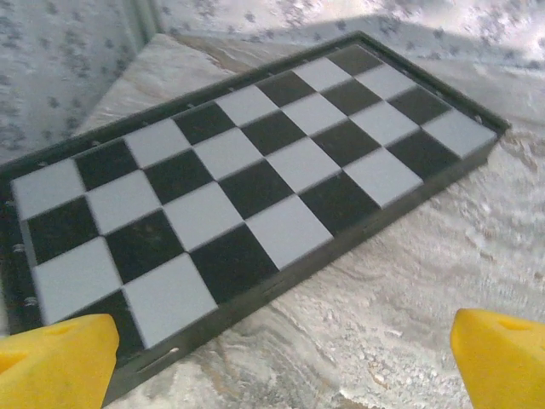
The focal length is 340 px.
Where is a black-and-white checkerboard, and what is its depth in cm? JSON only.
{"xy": [247, 179], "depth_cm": 23.4}
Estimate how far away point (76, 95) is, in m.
0.359
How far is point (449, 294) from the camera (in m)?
0.224
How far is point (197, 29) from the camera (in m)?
0.443
